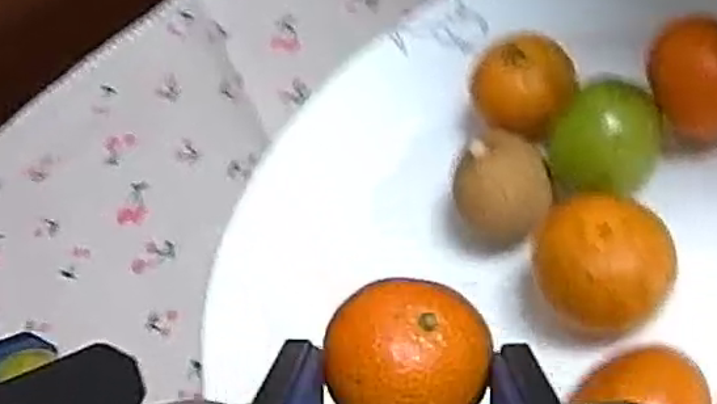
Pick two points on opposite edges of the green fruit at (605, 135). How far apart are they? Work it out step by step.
Real size: about 2.9 cm
Edge pixels: (549, 132), (660, 139)
Size in pixels = sqrt((660 - 549)^2 + (139 - 132)^2) = 111 px
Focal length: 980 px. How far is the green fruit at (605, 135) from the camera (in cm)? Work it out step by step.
Depth = focal length * real size / size in pixels = 980 * 2.9 / 111 = 25.6 cm
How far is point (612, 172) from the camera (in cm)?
24.5
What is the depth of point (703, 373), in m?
0.20
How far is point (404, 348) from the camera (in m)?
0.14
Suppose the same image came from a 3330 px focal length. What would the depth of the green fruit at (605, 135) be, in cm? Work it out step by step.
Depth = focal length * real size / size in pixels = 3330 * 2.9 / 111 = 87.0 cm
